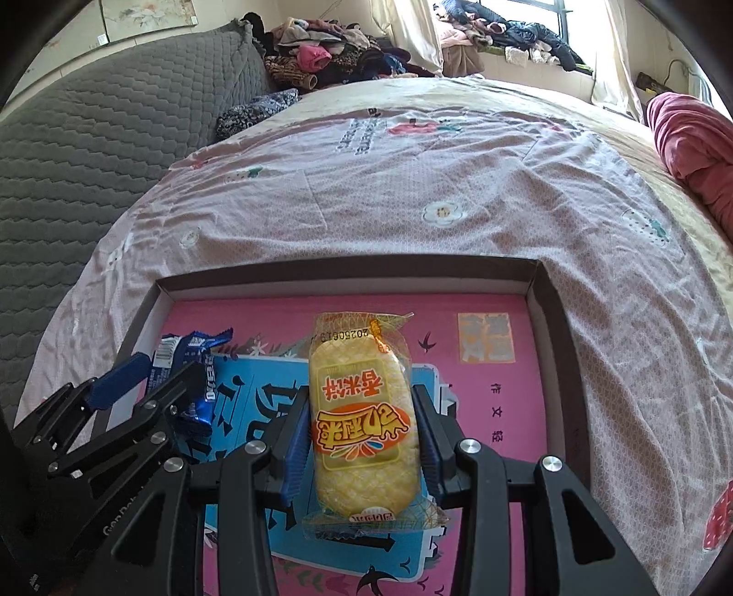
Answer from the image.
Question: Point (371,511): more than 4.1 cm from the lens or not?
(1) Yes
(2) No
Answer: 1

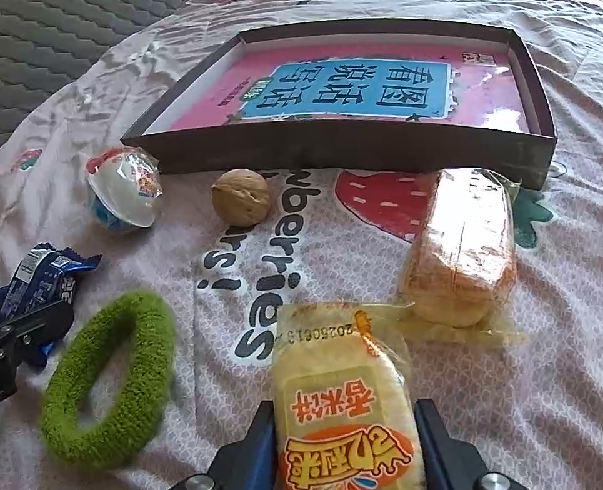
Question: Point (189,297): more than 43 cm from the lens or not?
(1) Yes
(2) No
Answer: 2

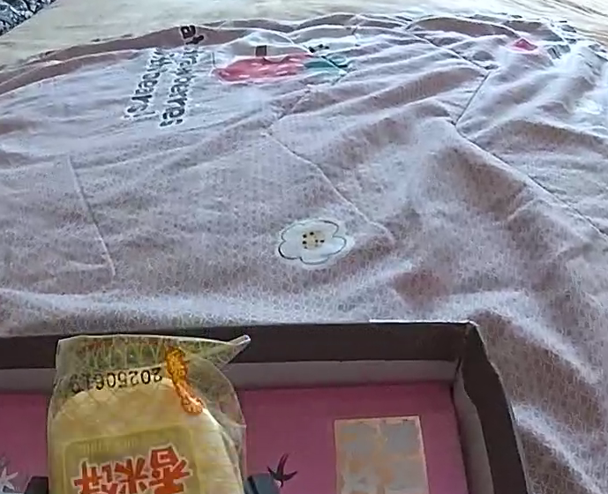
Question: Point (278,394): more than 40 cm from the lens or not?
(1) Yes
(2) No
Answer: 2

